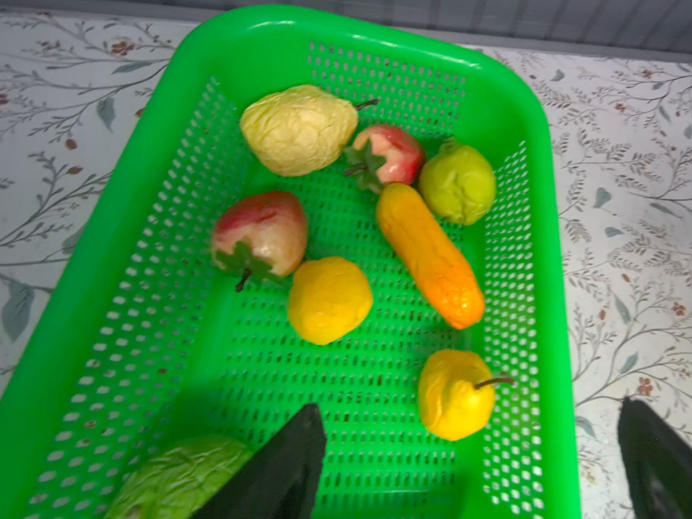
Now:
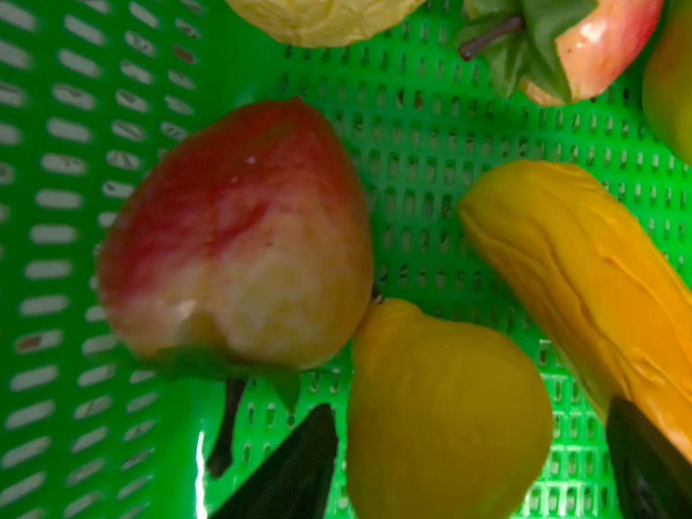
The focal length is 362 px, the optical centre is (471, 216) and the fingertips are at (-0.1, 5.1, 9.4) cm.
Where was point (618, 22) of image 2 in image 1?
[396, 166]
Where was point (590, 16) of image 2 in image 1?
[386, 165]
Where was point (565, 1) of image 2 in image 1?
[378, 160]
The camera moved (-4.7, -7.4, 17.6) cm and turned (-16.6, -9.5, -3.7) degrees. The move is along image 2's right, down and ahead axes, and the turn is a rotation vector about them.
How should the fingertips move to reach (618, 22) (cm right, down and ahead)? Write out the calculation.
In image 1: (396, 166)
Lens distortion: small
Corrected for the turn = (396, 166) rotated by (16.6, 9.5, 3.7) degrees = (461, 50)
Disparity in x = 461 - 618 = -157 px
Pixels from centre = 461 - 471 = -10 px
Depth = (focal length · move right - pixels from centre · move ahead) / disparity = (362 · (-4.7) - (-10) · 17.6) / (-157) = (-1701.4 - (-176)) / (-157) = -1525.4 / (-157) = 9.7 cm
Right of the camera ≈ 3.9 cm
Down from the camera ≈ -4.9 cm
Offset = (right, down, depth) - fingertips = (3.9, -4.9, 9.7) - (-0.1, 5.1, 9.4) = (4.0, -10.0, 0.3) cm
Between the fingers? no
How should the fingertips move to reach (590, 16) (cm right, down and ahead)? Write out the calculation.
In image 1: (386, 165)
Lens distortion: small
Corrected for the turn = (386, 165) rotated by (16.6, 9.5, 3.7) degrees = (450, 49)
Disparity in x = 450 - 590 = -140 px
Pixels from centre = 450 - 471 = -21 px
Depth = (focal length · move right - pixels from centre · move ahead) / disparity = (362 · (-4.7) - (-21) · 17.6) / (-140) = (-1701.4 - (-369.6)) / (-140) = -1331.8 / (-140) = 9.5 cm
Right of the camera ≈ 3.1 cm
Down from the camera ≈ -4.9 cm
Offset = (right, down, depth) - fingertips = (3.1, -4.9, 9.5) - (-0.1, 5.1, 9.4) = (3.2, -10.0, 0.1) cm
Between the fingers? no
